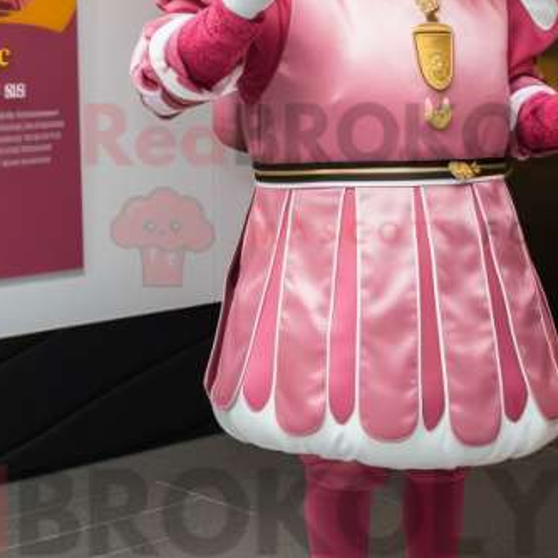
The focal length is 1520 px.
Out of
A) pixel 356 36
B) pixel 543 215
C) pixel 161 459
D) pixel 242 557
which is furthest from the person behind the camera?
pixel 543 215

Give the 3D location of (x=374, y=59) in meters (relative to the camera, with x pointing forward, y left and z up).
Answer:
(2.34, -0.15, 0.34)

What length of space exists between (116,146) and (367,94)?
201 cm

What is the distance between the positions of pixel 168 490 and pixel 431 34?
1.97 meters

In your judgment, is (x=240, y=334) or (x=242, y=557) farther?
(x=242, y=557)

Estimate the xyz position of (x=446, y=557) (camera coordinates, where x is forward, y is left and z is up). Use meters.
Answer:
(2.68, -0.29, -0.48)

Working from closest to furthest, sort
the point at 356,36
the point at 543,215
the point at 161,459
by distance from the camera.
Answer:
the point at 356,36, the point at 161,459, the point at 543,215

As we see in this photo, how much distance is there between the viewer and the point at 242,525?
147 inches

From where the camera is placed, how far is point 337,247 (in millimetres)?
2372

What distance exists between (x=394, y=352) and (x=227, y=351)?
32 centimetres

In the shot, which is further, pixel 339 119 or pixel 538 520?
pixel 538 520

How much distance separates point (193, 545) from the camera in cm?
360

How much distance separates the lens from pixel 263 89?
2.44 metres

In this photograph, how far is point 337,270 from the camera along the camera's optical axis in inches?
93.0

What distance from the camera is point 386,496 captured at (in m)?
3.92

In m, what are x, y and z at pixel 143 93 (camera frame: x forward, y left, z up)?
(2.43, 0.22, 0.30)

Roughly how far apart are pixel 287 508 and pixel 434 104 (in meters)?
1.70

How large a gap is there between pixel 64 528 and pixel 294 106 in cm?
170

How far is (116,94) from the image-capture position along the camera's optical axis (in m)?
4.24

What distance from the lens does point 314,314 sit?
2370 millimetres

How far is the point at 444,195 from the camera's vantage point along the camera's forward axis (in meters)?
2.39

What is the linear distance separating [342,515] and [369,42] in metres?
0.80

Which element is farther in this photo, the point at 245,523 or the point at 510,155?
the point at 245,523
